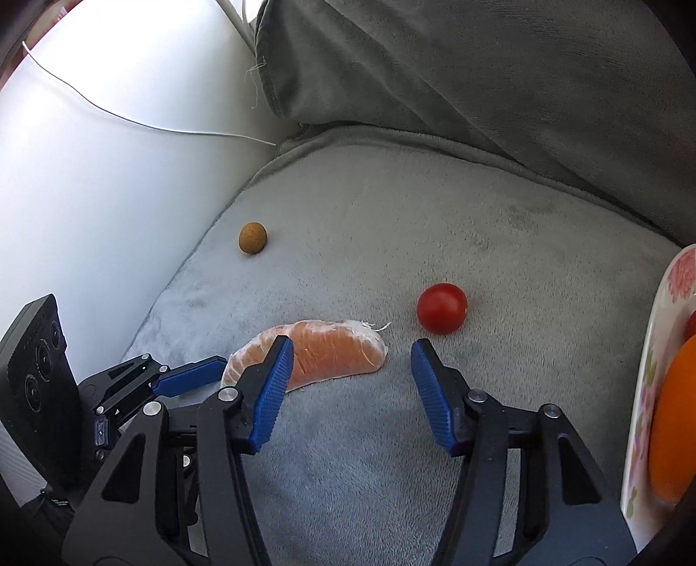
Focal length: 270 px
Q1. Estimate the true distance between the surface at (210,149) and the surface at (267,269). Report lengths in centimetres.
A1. The actual distance between the surface at (210,149) and the surface at (267,269) is close to 18.7 cm.

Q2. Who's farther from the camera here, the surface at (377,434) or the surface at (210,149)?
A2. For the surface at (377,434) versus the surface at (210,149), the deeper object is the surface at (210,149).

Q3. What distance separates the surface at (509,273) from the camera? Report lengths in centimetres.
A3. The range from the camera to the surface at (509,273) is 12.7 cm.

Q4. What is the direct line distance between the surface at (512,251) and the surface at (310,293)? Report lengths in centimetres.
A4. The estimated distance from the surface at (310,293) to the surface at (512,251) is 12.9 cm.

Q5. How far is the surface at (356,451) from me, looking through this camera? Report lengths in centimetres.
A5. The estimated depth of the surface at (356,451) from the camera is 11.2 cm.

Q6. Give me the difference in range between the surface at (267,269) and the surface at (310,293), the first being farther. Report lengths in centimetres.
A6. Measured from the camera, the surface at (267,269) sits behind the surface at (310,293) by 3.2 cm.

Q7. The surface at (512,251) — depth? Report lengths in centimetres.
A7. The surface at (512,251) sits 13.3 cm from the camera.

